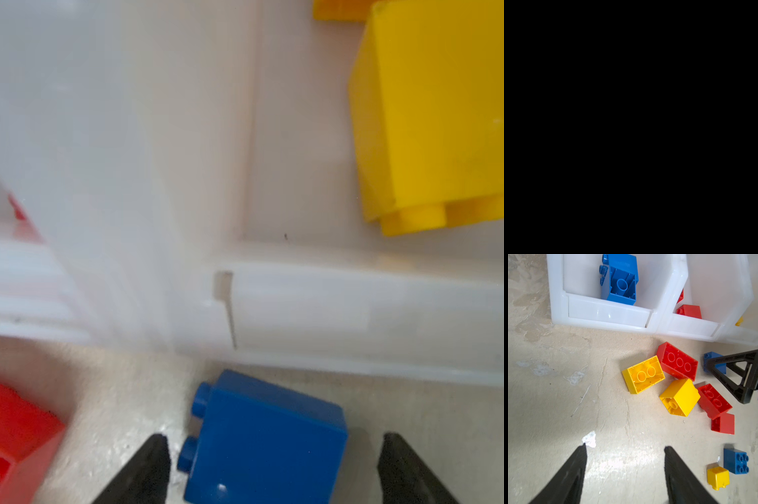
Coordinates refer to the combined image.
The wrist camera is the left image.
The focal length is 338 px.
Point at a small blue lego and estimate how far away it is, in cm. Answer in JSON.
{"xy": [263, 458], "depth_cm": 9.2}
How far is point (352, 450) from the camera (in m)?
0.11
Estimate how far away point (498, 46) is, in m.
0.07
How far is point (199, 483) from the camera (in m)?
0.09
